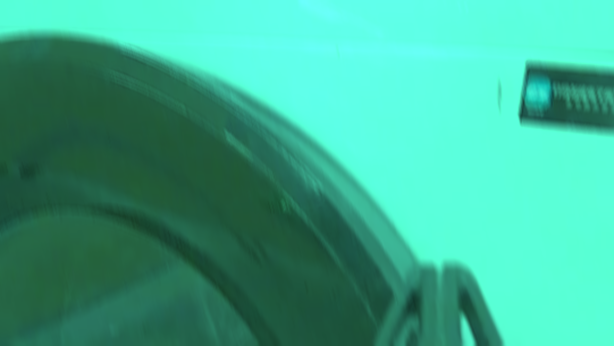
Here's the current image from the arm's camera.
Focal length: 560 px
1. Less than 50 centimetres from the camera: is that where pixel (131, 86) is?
Yes
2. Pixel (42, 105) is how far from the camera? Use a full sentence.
The camera sees pixel (42, 105) at a depth of 31.0 centimetres.
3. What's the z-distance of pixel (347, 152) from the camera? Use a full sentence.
The estimated depth of pixel (347, 152) from the camera is 27.1 centimetres.
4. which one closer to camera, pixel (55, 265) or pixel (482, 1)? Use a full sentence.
In the comparison between pixel (55, 265) and pixel (482, 1), the closer to the camera is pixel (482, 1).
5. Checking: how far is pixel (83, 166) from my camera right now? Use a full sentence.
Seen from the camera, pixel (83, 166) lies at a depth of 30.4 centimetres.
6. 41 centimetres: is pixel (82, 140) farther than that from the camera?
No
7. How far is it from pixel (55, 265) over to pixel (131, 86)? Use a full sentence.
Pixel (55, 265) and pixel (131, 86) sit about 17.5 centimetres from each other.
